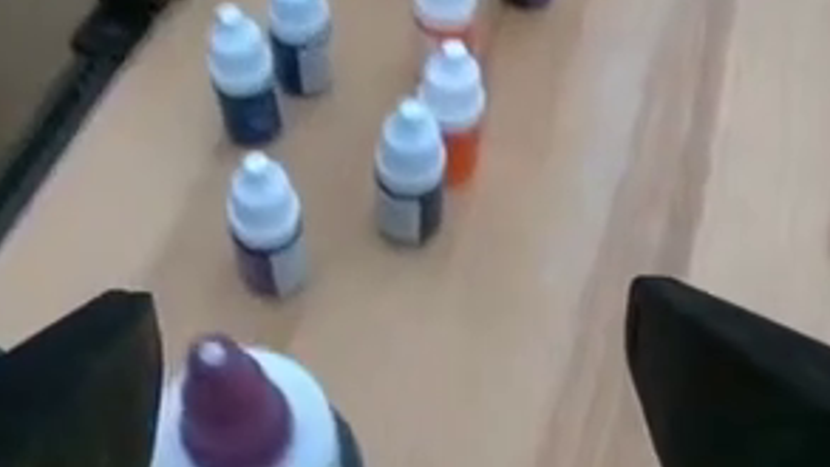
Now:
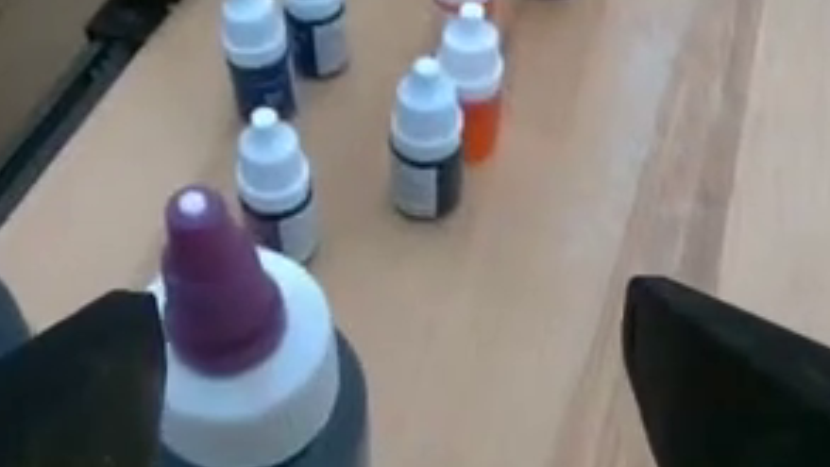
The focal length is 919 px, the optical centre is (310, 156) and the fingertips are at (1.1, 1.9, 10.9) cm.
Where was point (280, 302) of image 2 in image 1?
[288, 415]
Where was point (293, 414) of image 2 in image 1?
out of view
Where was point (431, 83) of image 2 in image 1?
[416, 126]
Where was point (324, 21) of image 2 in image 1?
[309, 45]
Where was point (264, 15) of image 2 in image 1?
[251, 45]
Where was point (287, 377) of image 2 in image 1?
out of view
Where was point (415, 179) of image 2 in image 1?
[399, 208]
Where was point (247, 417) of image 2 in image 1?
out of view
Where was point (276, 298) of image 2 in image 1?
[284, 413]
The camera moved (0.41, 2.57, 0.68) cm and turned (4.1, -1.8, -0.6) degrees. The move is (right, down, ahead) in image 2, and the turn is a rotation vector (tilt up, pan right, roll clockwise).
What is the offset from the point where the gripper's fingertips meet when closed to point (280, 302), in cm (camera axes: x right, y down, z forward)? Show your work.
In image 1: (288, 415)
Lens distortion: small
With the camera's turn undone = (288, 415) rotated by (-4.1, 1.8, 0.6) degrees = (314, 487)
Parallax in y = 487 - 302 = 185 px
Pixels from centre = 487 - 156 = 331 px
Depth = (focal length * move down - pixels from centre * move ahead) / parallax = (919 * 2.57 - 331 * 0.68) / 185 = (2361.83 - 225.08) / 185 = 2136.75 / 185 = 11.6 cm
Right of the camera = (x - centre x) * depth / focal length = (280 - 310) * 11.6 / 919 = -0.4 cm
Down from the camera = (y - centre y) * depth / focal length = (302 - 156) * 11.6 / 919 = 1.8 cm
Offset = (right, down, depth) - fingertips = (-0.4, 1.8, 11.6) - (1.1, 1.9, 10.9) = (-1.5, -0.1, 0.7) cm
Is that point where the fingertips would close? maybe
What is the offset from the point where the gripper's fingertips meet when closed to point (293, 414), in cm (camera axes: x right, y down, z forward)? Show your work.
In image 1: out of view, so can't triangulate
Depth: about 11.6 cm
Right of the camera = (x - centre x) * depth / focal length = (293 - 310) * 11.6 / 919 = -0.2 cm
Down from the camera = (y - centre y) * depth / focal length = (414 - 156) * 11.6 / 919 = 3.3 cm
Offset = (right, down, depth) - fingertips = (-0.2, 3.3, 11.6) - (1.1, 1.9, 10.9) = (-1.3, 1.4, 0.7) cm
Is that point where the fingertips would close? maybe
